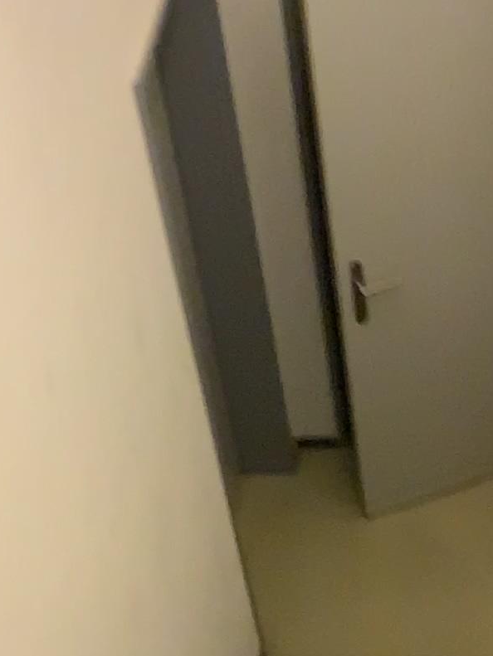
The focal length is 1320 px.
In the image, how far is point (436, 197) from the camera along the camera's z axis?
3911 mm

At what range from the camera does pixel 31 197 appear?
2.12 metres

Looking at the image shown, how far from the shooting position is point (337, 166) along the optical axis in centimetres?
378

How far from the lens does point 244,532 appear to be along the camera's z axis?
4626 millimetres

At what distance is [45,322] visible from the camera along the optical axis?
6.97 ft

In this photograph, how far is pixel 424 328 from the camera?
417cm

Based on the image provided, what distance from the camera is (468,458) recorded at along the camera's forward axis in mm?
4572

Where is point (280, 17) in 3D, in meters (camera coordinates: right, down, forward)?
(0.09, -0.88, 3.89)

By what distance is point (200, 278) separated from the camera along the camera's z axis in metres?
4.24

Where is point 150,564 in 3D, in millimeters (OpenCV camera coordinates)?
(-193, 479, 2646)

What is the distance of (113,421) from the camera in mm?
2460
